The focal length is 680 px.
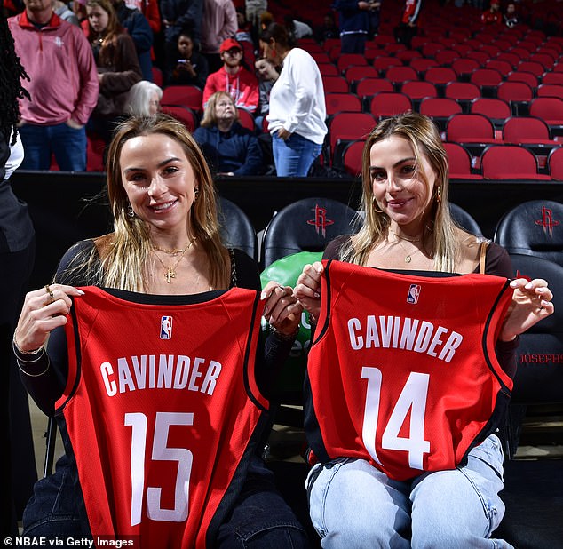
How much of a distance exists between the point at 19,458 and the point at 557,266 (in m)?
2.03

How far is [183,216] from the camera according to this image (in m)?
2.01

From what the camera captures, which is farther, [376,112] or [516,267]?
[376,112]

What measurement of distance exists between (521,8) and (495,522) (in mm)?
17130

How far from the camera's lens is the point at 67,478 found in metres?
1.77

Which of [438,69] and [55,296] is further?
[438,69]

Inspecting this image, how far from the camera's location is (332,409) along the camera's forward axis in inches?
73.6

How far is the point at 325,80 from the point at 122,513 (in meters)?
7.34

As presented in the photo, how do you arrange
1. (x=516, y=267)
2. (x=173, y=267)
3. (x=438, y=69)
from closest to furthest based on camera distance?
(x=173, y=267) < (x=516, y=267) < (x=438, y=69)

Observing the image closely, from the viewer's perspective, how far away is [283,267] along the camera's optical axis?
2.47 metres

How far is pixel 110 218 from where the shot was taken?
3.67 meters

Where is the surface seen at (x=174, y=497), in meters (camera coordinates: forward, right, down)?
(1.71, -0.27, 0.56)

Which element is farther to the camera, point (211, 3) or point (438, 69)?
point (438, 69)

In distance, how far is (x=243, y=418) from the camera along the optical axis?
1.79 metres

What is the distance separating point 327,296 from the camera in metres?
1.87

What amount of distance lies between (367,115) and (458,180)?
10.0ft

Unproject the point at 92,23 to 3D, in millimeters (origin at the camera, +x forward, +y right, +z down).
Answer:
(5293, -1463, -1944)

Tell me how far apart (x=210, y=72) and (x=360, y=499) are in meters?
7.01

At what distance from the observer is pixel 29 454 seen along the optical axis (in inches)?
89.3

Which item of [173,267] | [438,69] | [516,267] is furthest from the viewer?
[438,69]

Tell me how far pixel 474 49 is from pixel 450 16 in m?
3.81

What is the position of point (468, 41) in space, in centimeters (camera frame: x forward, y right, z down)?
(1253, 343, -428)

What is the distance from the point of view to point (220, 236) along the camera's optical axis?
7.09 ft
